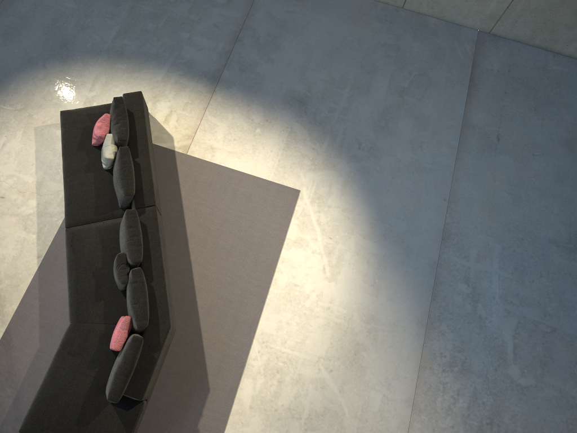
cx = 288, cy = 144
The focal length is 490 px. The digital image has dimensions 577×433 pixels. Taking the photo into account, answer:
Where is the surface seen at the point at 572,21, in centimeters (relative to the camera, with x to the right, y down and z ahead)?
(405, -174, 705)

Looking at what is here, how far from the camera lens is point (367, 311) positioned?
19.2 ft

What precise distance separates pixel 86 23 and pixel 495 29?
6.15 metres

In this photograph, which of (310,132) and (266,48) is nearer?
(310,132)

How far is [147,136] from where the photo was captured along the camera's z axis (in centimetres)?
599

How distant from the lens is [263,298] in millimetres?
5815

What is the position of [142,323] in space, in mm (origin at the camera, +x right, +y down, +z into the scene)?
(-1453, 1778, 4912)

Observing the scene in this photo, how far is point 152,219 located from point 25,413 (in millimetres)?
2351

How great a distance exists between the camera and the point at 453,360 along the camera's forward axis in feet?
18.7

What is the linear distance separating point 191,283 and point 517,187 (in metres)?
4.44

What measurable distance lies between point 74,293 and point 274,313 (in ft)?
7.29

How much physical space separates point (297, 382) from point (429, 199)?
2782mm

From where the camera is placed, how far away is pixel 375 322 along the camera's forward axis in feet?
19.0

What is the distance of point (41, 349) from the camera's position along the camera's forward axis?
5421 mm

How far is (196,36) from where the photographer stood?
24.0 feet

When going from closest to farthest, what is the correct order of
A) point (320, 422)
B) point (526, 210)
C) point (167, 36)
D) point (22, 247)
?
1. point (320, 422)
2. point (22, 247)
3. point (526, 210)
4. point (167, 36)

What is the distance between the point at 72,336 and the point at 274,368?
7.14 ft

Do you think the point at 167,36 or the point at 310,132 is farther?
the point at 167,36

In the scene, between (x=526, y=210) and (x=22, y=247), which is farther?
(x=526, y=210)

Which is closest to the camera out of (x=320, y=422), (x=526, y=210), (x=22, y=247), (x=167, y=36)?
(x=320, y=422)

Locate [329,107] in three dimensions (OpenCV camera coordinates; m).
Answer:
(0.58, -0.52, 6.97)

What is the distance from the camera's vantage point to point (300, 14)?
7619 mm

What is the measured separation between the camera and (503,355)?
5.76 m
